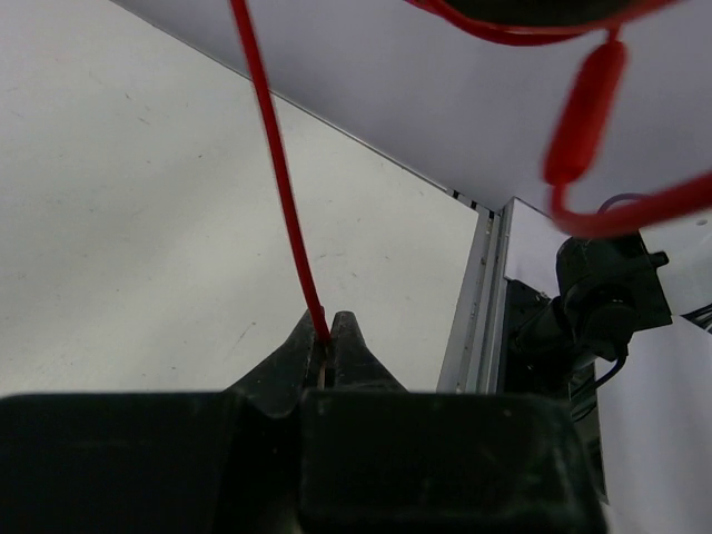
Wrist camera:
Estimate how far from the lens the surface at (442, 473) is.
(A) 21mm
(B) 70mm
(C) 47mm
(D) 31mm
D
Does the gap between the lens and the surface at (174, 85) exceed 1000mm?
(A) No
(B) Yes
A
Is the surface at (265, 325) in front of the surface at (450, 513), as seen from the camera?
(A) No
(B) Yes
A
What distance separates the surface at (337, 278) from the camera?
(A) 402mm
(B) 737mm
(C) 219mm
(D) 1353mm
A
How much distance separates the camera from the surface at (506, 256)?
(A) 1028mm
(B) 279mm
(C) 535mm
C
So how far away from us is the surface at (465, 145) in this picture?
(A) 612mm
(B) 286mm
A
